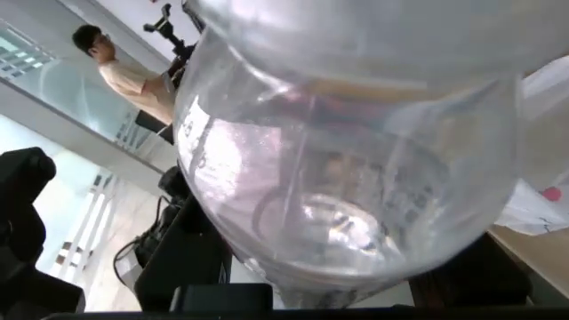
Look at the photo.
The spot at (537, 121) appears at a camera distance of 55 cm.
Of the spot at (21, 182) and the spot at (542, 134), nearest the camera position is the spot at (21, 182).
The spot at (525, 210) lies at roughly 47 cm from the camera.
When the spot at (534, 164) and the spot at (35, 301) are compared by camera distance, the farther is the spot at (534, 164).
The camera is separated from the spot at (530, 213) by 47 cm.
